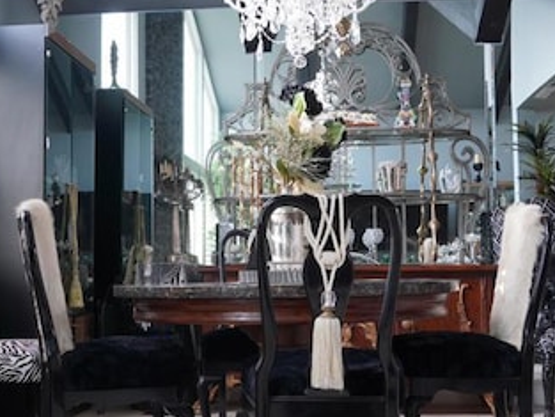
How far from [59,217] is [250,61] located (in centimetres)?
885

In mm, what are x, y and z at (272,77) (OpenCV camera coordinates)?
(-37, -839, 5343)

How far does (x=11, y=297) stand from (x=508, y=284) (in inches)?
89.0

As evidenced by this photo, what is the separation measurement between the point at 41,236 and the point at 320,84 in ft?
9.86

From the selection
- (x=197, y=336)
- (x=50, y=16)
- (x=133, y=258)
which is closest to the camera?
(x=197, y=336)

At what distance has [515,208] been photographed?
303 cm

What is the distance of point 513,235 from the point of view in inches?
117

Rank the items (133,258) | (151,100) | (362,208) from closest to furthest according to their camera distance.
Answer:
1. (362,208)
2. (133,258)
3. (151,100)

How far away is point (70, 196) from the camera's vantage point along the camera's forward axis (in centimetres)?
426

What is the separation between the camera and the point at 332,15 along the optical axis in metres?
4.13

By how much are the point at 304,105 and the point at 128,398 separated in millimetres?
1156

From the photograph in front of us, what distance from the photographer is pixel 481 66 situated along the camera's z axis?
39.4 ft

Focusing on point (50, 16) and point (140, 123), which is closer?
point (50, 16)

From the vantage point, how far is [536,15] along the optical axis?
6795mm

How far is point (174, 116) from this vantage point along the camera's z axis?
8901mm

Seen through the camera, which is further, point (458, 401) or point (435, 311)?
point (458, 401)

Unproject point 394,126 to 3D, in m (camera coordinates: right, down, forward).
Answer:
(0.73, -0.51, 5.29)

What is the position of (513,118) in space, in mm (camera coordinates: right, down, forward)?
(2019, -774, 7261)

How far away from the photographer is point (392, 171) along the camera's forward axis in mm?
5160

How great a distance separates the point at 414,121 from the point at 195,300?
3296 millimetres

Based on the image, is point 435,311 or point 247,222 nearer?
point 435,311

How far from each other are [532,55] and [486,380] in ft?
15.9

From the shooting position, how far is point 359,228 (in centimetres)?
807
